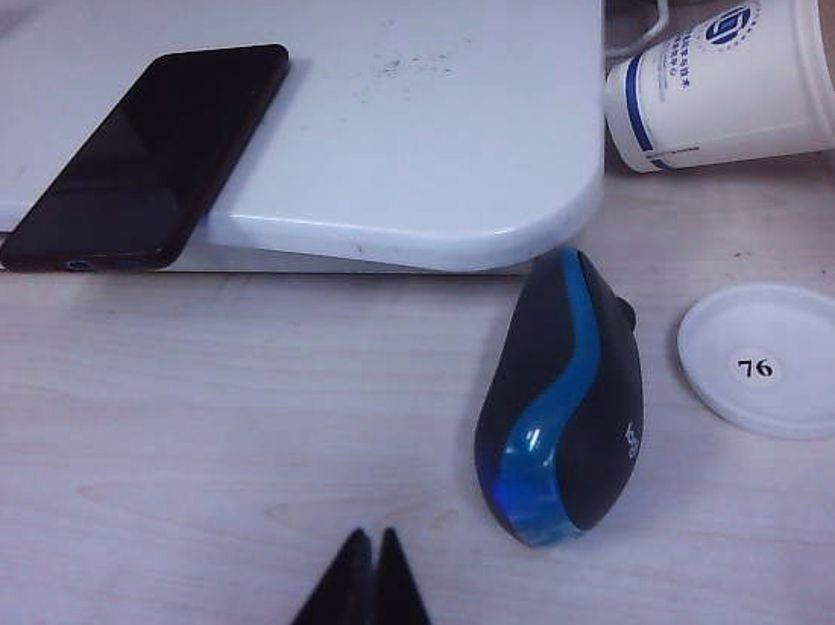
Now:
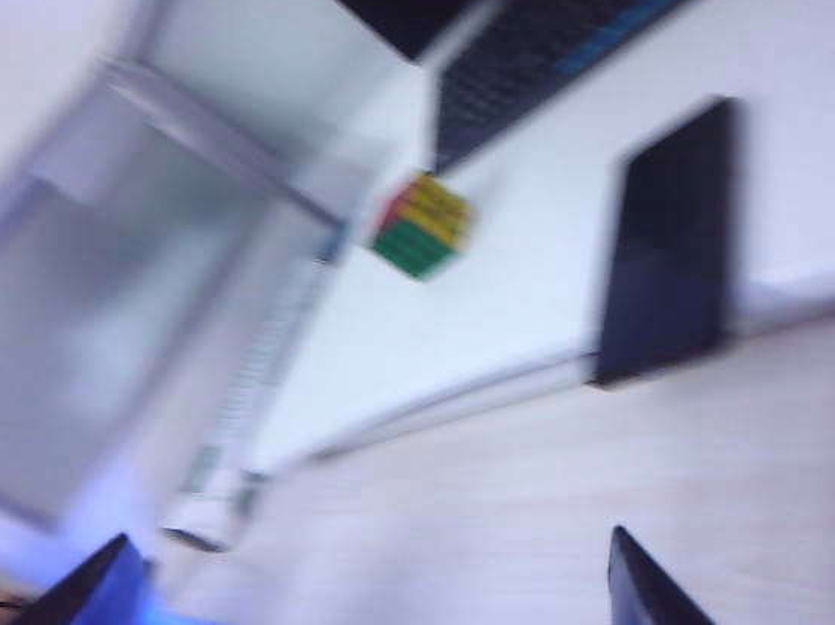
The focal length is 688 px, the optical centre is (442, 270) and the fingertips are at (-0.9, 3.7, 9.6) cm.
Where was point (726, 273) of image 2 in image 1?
[214, 202]
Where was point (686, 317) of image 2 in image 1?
[146, 224]
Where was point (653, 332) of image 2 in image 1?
[102, 229]
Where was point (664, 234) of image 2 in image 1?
[161, 139]
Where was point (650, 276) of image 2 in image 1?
[123, 174]
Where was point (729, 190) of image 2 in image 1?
[251, 133]
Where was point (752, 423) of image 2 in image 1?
[171, 356]
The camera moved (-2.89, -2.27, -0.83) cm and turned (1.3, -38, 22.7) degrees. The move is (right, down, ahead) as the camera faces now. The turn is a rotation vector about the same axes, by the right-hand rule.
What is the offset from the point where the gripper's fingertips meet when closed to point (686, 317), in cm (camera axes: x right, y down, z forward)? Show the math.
In image 1: (146, 224)
Lens distortion: small
Without the rotation = (146, 224) rotated by (-1.3, 38, -22.7) degrees = (619, 264)
Shift in x = 619 - 686 = -67 px
Pixels from centre = 619 - 442 = 177 px
Depth = (focal length * move right - pixels from centre * move ahead) / shift = (688 * (-2.89) - 177 * (-0.83)) / (-67) = (-1988.32 - (-146.91)) / (-67) = -1841.41 / (-67) = 27.5 cm
Right of the camera = (x - centre x) * depth / focal length = (686 - 442) * 27.5 / 688 = 9.8 cm
Down from the camera = (y - centre y) * depth / focal length = (317 - 270) * 27.5 / 688 = 1.9 cm
From the fingertips = (right, down, depth) - fingertips = (9.8, 1.9, 27.5) - (-0.9, 3.7, 9.6) = (10.7, -1.8, 17.9) cm
Would the fingertips close on that exact spot? no
